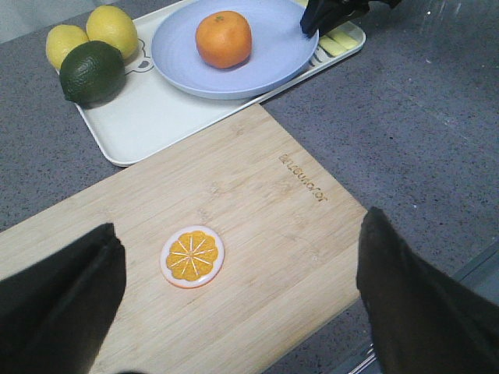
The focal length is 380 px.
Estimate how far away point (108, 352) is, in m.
0.295
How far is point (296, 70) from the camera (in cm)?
45.7
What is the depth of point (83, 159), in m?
0.438
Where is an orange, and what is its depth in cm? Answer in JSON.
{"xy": [224, 33], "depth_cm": 46.4}
